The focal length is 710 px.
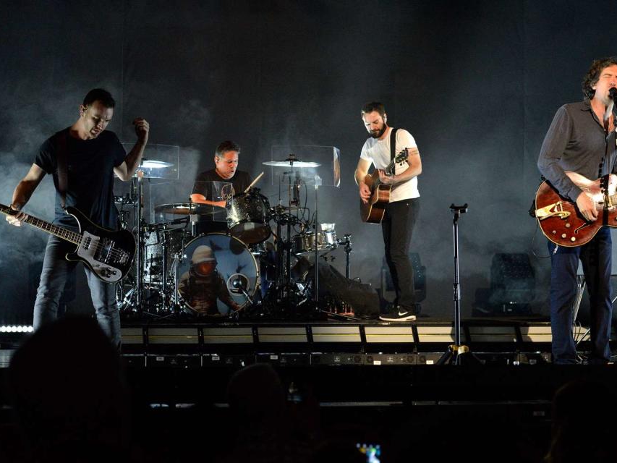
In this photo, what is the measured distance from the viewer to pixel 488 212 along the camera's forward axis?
453 inches

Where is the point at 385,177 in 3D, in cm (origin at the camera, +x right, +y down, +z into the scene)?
(84, -59, 771)

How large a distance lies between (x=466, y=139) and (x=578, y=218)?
6.38 meters

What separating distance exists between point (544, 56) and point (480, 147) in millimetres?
1750

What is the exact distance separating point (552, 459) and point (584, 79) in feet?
14.9

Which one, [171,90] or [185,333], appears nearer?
[185,333]

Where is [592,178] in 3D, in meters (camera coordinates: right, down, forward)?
(2.21, -0.42, 5.51)

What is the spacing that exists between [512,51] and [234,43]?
447cm

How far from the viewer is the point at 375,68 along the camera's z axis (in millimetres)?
11594

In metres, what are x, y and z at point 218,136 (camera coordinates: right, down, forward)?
(-1.45, -1.53, 11.45)

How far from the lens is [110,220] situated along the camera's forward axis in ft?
19.3

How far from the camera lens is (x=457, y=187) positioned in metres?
11.6

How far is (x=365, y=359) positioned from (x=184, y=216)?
145 inches

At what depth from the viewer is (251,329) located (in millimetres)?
7616

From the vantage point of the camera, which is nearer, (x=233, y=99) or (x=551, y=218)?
(x=551, y=218)

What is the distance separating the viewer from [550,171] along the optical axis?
17.9ft

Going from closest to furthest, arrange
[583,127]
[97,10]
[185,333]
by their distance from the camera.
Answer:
[583,127]
[185,333]
[97,10]

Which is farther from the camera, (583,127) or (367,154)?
(367,154)

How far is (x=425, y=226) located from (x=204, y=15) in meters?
4.90

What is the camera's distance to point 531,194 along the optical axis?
11398 millimetres

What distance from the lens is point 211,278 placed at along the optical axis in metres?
8.65

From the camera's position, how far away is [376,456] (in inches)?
82.5

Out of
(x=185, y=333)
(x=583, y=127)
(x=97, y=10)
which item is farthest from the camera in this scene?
(x=97, y=10)
